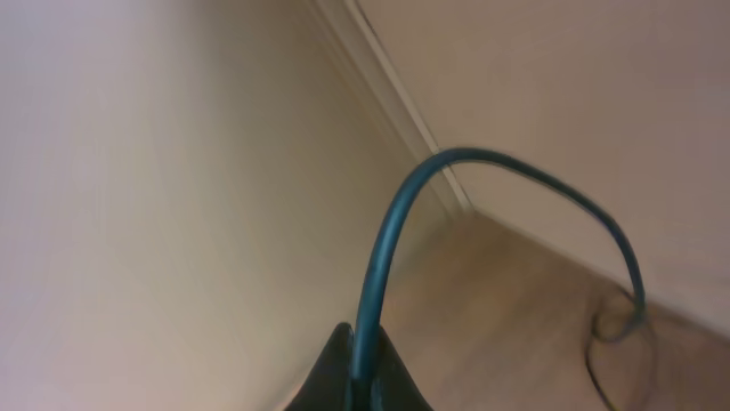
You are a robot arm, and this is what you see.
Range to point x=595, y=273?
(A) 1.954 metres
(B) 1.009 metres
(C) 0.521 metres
C
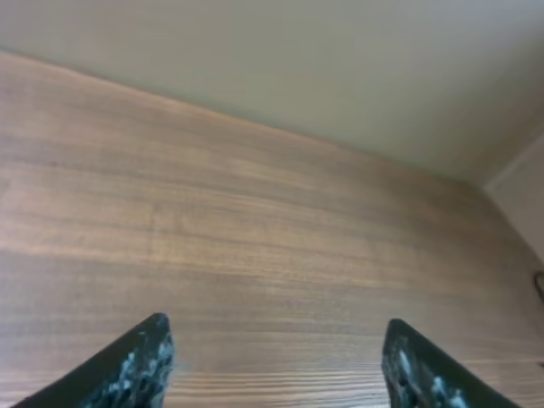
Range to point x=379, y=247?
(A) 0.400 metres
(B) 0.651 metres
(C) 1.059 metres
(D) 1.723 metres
B
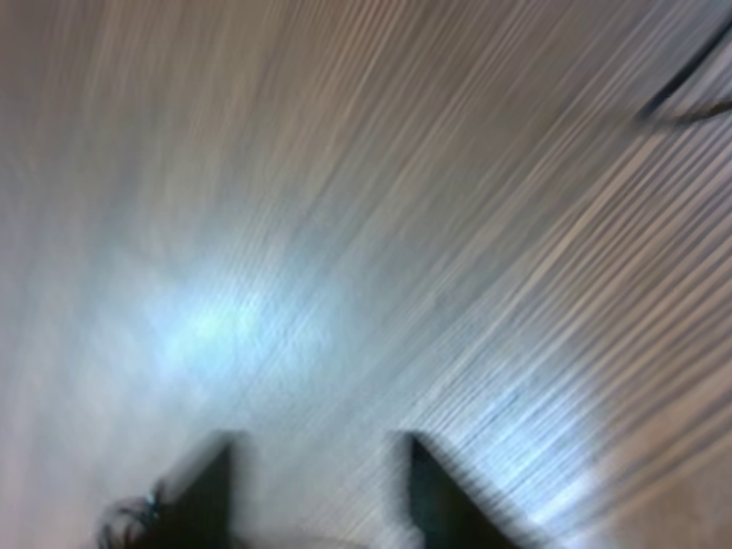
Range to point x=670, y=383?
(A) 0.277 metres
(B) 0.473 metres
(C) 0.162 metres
A
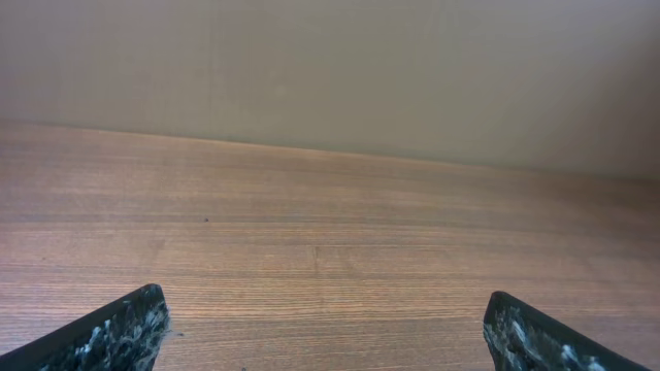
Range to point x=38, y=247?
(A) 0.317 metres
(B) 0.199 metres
A
